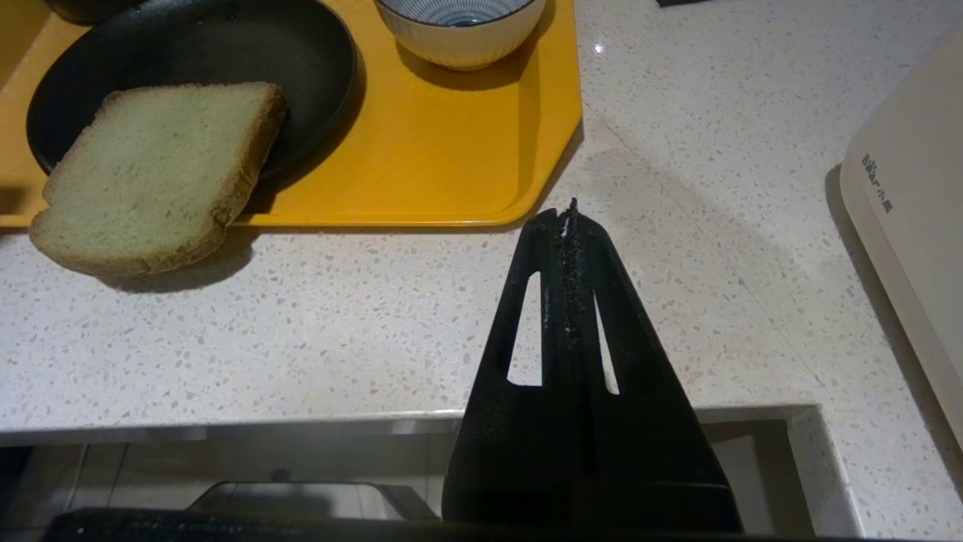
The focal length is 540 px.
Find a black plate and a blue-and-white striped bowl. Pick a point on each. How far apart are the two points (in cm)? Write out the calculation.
Black plate: at (222, 31), depth ≈ 35.6 cm
Blue-and-white striped bowl: at (461, 2), depth ≈ 36.1 cm
Gap across the image ≈ 16.2 cm
Depth gap = 36.1 − 35.6 = 0.5 cm
Distance = √(gap across the image² + depth gap²) = √(16.2² + 0.5²) = 16.2 cm
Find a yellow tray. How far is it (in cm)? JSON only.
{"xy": [443, 160], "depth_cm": 31.3}
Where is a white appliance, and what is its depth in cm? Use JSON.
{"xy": [940, 166], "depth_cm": 22.7}
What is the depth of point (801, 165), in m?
0.309
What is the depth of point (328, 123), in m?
0.306
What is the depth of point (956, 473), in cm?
22.7
